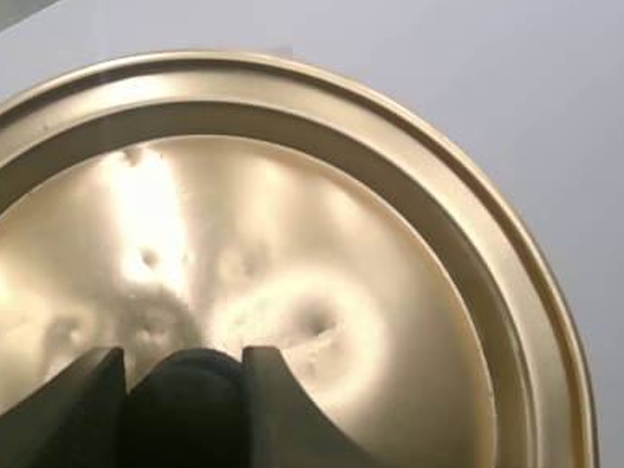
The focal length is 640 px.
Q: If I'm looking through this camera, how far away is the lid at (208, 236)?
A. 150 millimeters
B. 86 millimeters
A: A
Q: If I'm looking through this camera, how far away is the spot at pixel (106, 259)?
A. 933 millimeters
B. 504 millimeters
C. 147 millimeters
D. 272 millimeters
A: C
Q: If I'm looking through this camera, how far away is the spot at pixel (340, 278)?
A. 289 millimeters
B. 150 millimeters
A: B
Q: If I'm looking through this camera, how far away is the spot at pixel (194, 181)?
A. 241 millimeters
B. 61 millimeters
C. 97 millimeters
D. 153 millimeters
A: D
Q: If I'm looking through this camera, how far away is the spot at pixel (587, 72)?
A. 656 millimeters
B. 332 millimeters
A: B
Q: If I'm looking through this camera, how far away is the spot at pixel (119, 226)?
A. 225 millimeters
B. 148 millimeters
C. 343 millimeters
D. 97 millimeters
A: B
